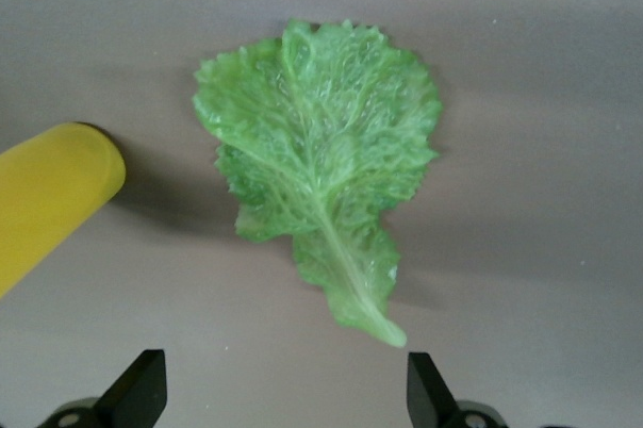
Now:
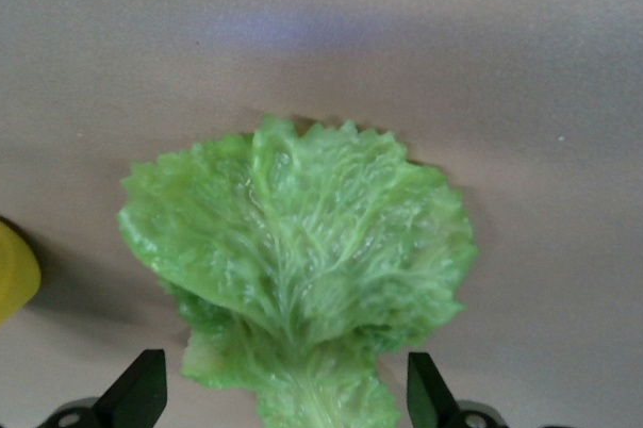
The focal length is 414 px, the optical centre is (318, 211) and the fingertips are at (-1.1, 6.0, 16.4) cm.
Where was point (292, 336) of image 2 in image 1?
[316, 184]
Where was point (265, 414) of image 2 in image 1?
[299, 260]
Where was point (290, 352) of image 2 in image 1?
[316, 199]
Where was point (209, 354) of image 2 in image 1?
[254, 220]
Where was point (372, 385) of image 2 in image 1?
[377, 233]
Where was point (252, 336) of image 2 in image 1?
[287, 198]
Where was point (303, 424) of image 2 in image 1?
[328, 261]
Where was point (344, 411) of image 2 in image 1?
[358, 250]
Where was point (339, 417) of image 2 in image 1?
[354, 254]
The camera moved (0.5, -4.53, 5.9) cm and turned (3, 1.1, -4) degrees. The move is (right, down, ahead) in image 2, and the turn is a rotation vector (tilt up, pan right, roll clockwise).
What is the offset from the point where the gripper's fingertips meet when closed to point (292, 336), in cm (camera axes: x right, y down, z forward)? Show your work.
In image 1: (316, 184)
Lens distortion: small
With the camera's turn undone = (316, 184) rotated by (-3, -1.1, 4) degrees = (309, 205)
Parallax in y = 205 − 336 = -131 px
Pixels from centre = 205 − 211 = -6 px
Depth = (focal length × move down − pixels from centre × move ahead) ÷ parallax = (414 × (-4.53) − (-6) × 5.9) ÷ (-131) = (-1875.42 − (-35.4)) ÷ (-131) = -1840.02 ÷ (-131) = 14.0 cm
Right of the camera = (x − centre x) × depth ÷ focal length = (292 − 318) × 14.0 ÷ 414 = -0.9 cm
Down from the camera = (y − centre y) × depth ÷ focal length = (336 − 211) × 14.0 ÷ 414 = 4.2 cm
Offset = (right, down, depth) − fingertips = (-0.9, 4.2, 14.0) − (-1.1, 6.0, 16.4) = (0.2, -1.8, -2.4) cm
If I closed now, would that point be between the fingertips? no
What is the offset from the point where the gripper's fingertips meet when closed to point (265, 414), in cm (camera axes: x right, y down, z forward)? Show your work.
In image 1: (299, 260)
Lens distortion: small
With the camera's turn undone = (299, 260) rotated by (-3, -1.1, 4) degrees = (287, 280)
Parallax in y = 280 − 414 = -134 px
Pixels from centre = 280 − 211 = 69 px
Depth = (focal length × move down − pixels from centre × move ahead) ÷ parallax = (414 × (-4.53) − 69 × 5.9) ÷ (-134) = (-1875.42 − 407.1) ÷ (-134) = -2282.52 ÷ (-134) = 17.0 cm
Right of the camera = (x − centre x) × depth ÷ focal length = (265 − 318) × 17.0 ÷ 414 = -2.2 cm
Down from the camera = (y − centre y) × depth ÷ focal length = (414 − 211) × 17.0 ÷ 414 = 8.3 cm
Offset = (right, down, depth) − fingertips = (-2.2, 8.3, 17.0) − (-1.1, 6.0, 16.4) = (-1.1, 2.3, 0.6) cm
If I closed now, would that point be between the fingertips? no
